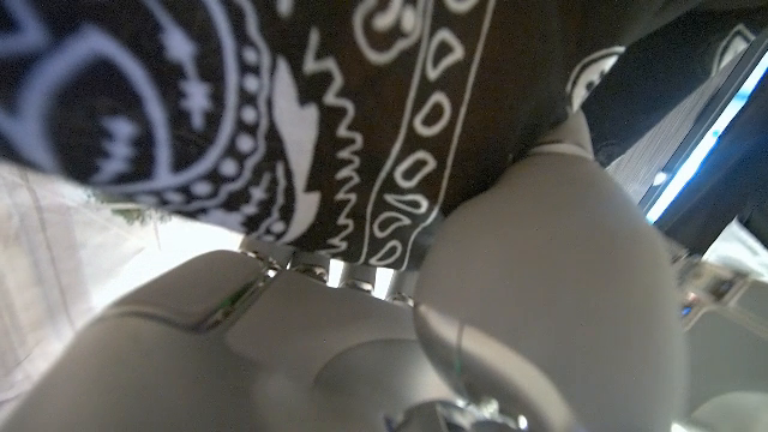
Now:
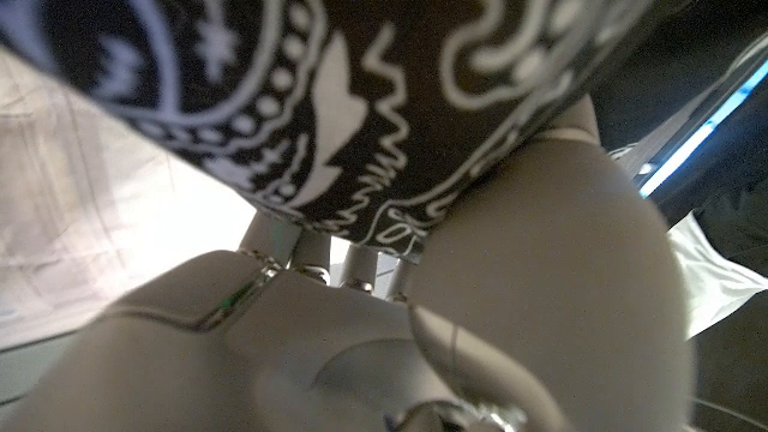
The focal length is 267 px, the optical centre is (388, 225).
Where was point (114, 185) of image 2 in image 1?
[93, 288]
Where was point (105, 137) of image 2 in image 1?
[82, 232]
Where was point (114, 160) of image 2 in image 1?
[93, 258]
